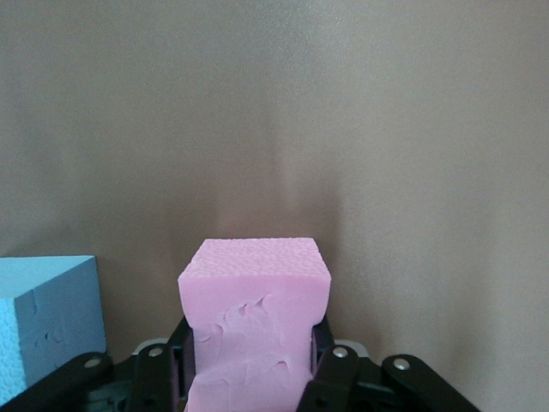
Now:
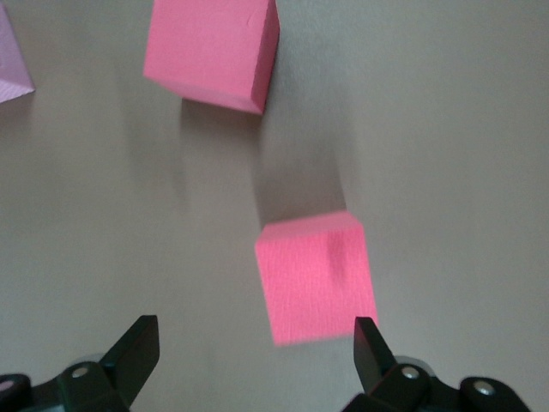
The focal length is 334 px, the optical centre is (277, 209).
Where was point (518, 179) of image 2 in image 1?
out of view
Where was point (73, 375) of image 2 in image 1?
on the gripper
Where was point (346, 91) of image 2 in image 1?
out of view
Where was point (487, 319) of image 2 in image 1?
out of view
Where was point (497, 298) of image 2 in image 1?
out of view
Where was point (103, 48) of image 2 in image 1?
out of view
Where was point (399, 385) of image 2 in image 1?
on the gripper
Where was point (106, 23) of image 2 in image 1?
out of view
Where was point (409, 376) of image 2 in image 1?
on the gripper
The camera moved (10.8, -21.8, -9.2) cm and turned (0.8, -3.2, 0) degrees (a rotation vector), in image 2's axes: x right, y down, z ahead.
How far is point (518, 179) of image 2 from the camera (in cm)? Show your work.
Match in image 1: out of view, so can't triangulate
Estimated depth ~ 22.6 cm
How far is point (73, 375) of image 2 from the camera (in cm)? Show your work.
Match in image 1: it moves with the camera, so can't triangulate
Estimated depth ~ 10.1 cm
